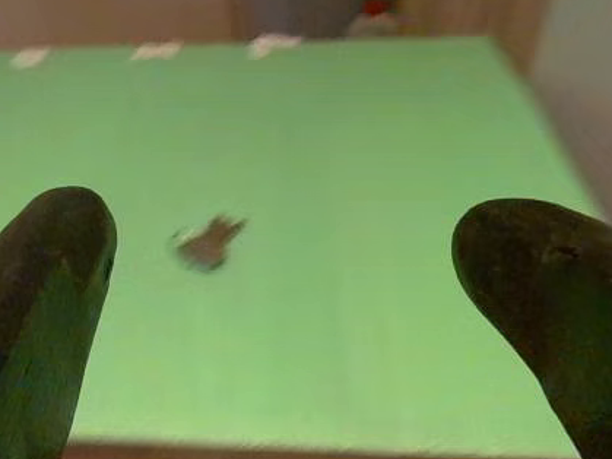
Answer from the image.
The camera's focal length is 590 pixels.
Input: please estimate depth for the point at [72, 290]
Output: 7.7 cm
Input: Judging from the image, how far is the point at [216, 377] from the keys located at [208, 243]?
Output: 9.7 cm
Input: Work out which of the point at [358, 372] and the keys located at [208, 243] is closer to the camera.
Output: The point at [358, 372]
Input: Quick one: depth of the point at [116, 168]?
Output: 43.1 cm
